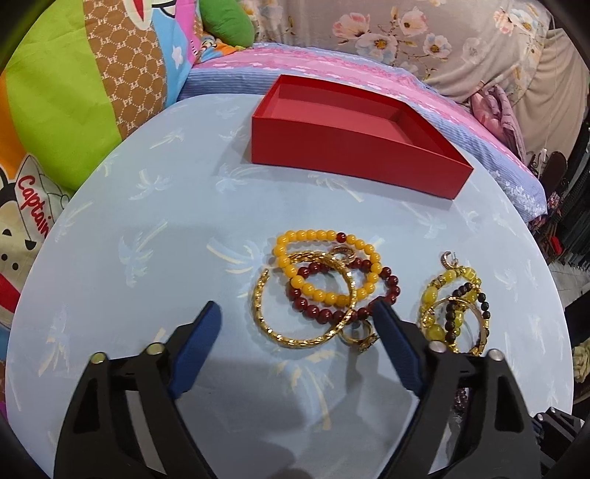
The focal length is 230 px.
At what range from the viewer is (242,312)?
0.396 feet

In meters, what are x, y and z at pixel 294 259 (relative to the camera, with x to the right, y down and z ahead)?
(-0.001, 0.012, 0.139)

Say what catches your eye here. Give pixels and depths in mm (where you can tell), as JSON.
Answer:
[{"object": "floral blanket", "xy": [442, 37]}, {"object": "yellow bead bracelet", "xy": [295, 284]}, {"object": "gold bangle", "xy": [284, 335]}, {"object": "empty red box", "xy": [353, 109], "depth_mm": 362}, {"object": "dark red bead bracelet", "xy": [390, 284]}, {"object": "round blue table", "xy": [147, 239], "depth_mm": 139}]

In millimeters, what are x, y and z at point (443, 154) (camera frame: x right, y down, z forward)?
(198, -114, 242)

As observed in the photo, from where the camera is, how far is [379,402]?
95 millimetres

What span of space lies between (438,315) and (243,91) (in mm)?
499

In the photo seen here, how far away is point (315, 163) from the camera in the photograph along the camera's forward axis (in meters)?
0.205

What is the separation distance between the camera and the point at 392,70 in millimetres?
822

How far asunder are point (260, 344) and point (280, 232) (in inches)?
3.09

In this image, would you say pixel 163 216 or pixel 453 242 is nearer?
pixel 163 216

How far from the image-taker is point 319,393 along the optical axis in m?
0.098

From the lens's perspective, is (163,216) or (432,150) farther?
(432,150)

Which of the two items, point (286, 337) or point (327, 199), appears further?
point (327, 199)

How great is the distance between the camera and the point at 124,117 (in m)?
0.221

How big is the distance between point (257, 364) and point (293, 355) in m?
0.020

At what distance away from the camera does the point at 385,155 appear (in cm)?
19.1

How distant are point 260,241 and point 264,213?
1.08 inches

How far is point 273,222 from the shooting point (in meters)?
0.165
